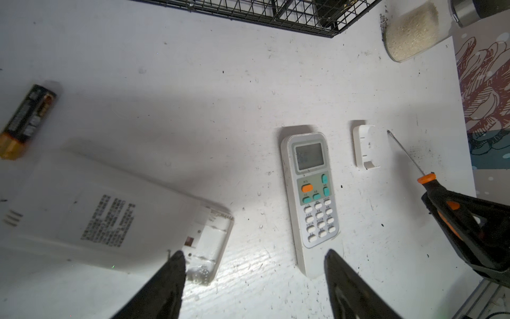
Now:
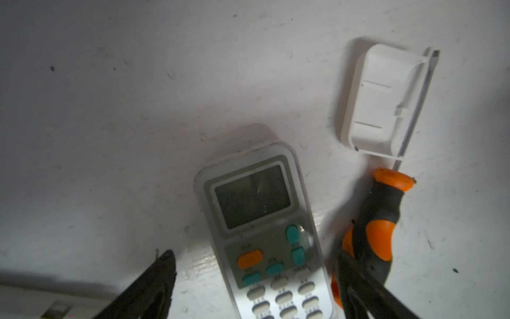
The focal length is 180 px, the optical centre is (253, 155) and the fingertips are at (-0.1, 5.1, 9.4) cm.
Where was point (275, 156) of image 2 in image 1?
[319, 138]
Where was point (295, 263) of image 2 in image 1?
[325, 195]
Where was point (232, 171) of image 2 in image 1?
[303, 141]
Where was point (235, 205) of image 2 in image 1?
[302, 158]
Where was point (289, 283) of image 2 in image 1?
[321, 206]
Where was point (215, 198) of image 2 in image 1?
[295, 152]
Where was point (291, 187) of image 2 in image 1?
[324, 155]
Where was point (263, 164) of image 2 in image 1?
[314, 141]
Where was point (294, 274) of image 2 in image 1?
[324, 202]
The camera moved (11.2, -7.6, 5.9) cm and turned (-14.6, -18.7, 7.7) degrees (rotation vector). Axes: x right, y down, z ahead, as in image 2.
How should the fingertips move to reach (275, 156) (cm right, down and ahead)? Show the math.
Same point in image 1: (319, 138)
Lens distortion: small
Without the rotation = (319, 138) rotated by (14.6, 18.7, -7.7) degrees = (399, 64)
Disparity in x = 399 - 275 = 124 px
Pixels from centre = 399 - 253 = 146 px
Depth = (focal length × move right - pixels from centre × move ahead) / disparity = (180 × 11.2 - 146 × 5.9) / 124 = (2016 - 861.4) / 124 = 1154.6 / 124 = 9.3 cm
Right of the camera = (x - centre x) × depth / focal length = (275 - 253) × 9.3 / 180 = 1.1 cm
Down from the camera = (y - centre y) × depth / focal length = (156 - 155) × 9.3 / 180 = 0.1 cm
From the fingertips = (right, down, depth) - fingertips = (1.1, 0.1, 9.3) - (-0.1, 5.1, 9.4) = (1.2, -5.0, -0.1) cm
Is that point where the fingertips would close? no
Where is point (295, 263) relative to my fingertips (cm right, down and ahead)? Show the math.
Same point in image 1: (325, 195)
Lens distortion: small
Without the rotation = (325, 195) rotated by (14.6, 18.7, -7.7) degrees = (407, 135)
Disparity in y = 135 - 263 = -128 px
Pixels from centre = 135 - 155 = -20 px
Depth = (focal length × move down - pixels from centre × move ahead) / disparity = (180 × (-7.6) - (-20) × 5.9) / (-128) = (-1368 - (-118)) / (-128) = -1250 / (-128) = 9.8 cm
Right of the camera ≈ 2.3 cm
Down from the camera ≈ 5.5 cm
From the fingertips = (right, down, depth) - fingertips = (2.3, 5.5, 9.8) - (-0.1, 5.1, 9.4) = (2.4, 0.4, 0.4) cm
Is that point where the fingertips would close? maybe
